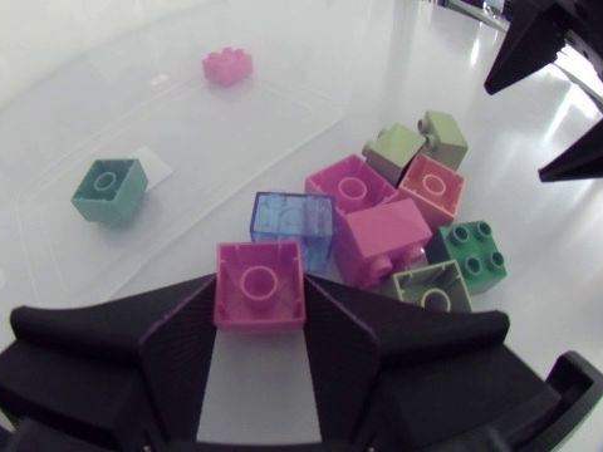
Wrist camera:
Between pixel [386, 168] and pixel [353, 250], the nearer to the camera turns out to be pixel [353, 250].
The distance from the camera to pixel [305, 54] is twenty-five centimetres.
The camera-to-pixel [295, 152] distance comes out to seventeen centimetres.
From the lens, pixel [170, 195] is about fifteen centimetres away.
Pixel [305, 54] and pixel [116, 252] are twenty-five centimetres apart.
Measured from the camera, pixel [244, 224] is fourteen centimetres away.
